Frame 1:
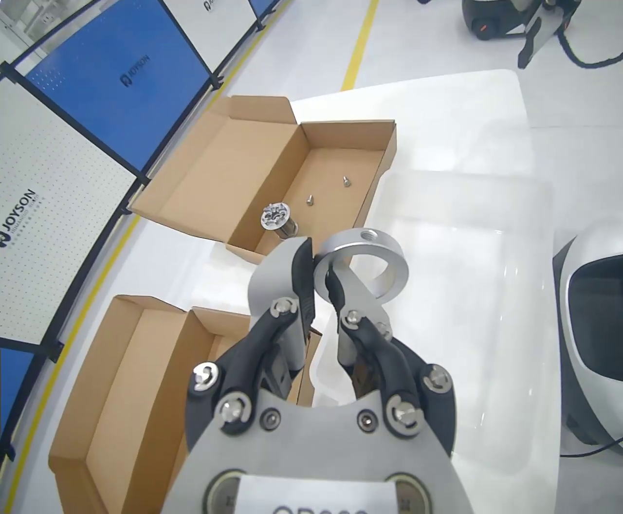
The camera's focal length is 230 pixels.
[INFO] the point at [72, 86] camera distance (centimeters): 140
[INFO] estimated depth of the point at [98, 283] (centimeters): 153
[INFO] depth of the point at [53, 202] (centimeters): 138
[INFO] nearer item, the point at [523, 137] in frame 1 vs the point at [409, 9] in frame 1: point at [523, 137] in frame 1
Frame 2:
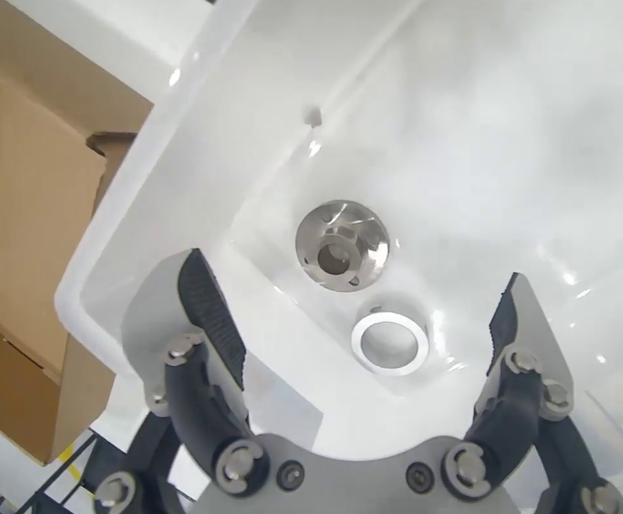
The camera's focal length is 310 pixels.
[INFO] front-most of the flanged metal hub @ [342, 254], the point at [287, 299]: flanged metal hub @ [342, 254]
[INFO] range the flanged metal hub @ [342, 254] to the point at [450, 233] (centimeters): 6
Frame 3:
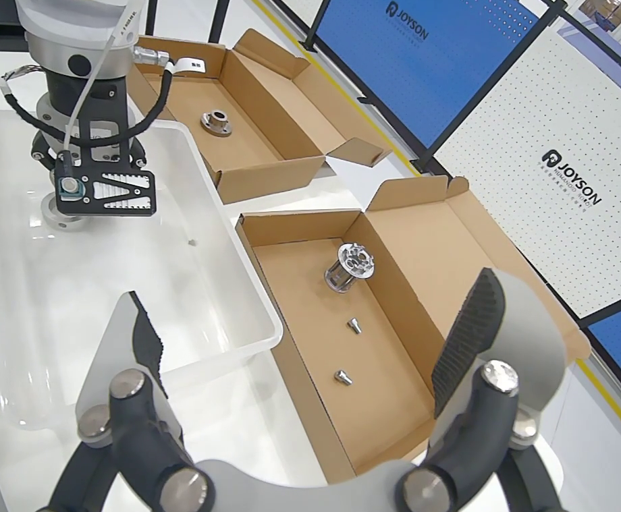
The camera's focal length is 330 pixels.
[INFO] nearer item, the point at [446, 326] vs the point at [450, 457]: point at [450, 457]
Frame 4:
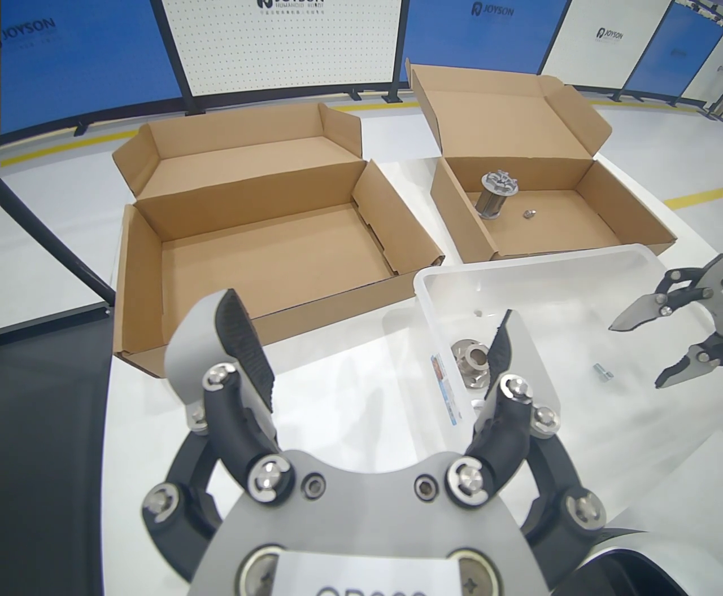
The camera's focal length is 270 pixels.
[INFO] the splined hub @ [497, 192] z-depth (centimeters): 41
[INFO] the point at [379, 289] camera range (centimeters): 31
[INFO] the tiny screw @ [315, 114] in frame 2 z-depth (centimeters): 17
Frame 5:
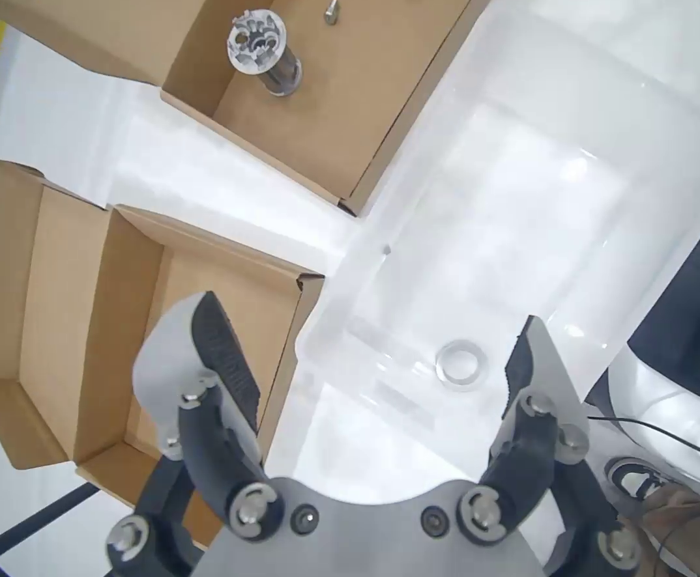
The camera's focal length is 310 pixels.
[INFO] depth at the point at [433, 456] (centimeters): 33
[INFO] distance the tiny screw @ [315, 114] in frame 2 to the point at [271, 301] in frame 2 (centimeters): 13
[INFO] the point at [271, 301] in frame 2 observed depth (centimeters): 23
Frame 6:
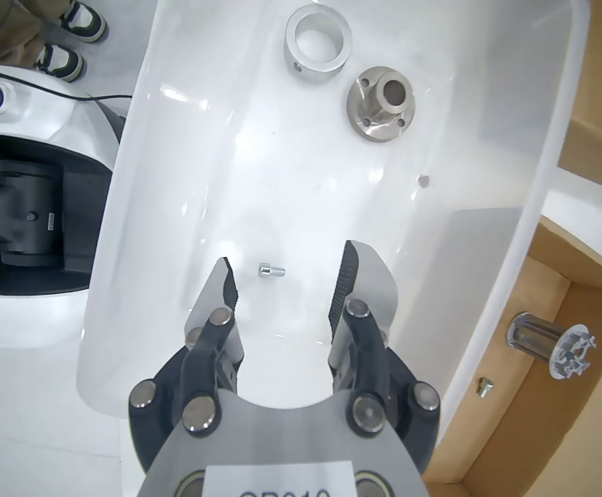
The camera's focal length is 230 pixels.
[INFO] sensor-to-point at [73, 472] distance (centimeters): 84
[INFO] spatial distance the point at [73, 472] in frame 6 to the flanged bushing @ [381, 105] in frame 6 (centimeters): 162
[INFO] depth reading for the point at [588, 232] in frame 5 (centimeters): 28
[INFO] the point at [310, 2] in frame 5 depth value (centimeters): 32
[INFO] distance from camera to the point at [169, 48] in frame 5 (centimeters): 28
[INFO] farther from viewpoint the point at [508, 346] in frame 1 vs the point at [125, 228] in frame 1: point at [125, 228] in frame 1
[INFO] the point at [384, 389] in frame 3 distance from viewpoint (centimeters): 41
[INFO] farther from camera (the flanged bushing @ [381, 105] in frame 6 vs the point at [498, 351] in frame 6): point at [498, 351] in frame 6
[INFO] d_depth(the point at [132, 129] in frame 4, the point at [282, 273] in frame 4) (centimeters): 115
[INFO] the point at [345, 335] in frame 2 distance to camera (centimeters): 22
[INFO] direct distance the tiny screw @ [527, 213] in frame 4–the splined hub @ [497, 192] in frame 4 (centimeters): 10
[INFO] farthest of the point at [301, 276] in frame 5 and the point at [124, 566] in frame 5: point at [301, 276] in frame 5
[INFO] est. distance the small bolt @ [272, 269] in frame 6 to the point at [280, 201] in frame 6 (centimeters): 6
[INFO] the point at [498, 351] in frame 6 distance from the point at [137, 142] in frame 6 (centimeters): 43
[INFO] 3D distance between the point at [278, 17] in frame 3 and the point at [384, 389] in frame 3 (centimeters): 337
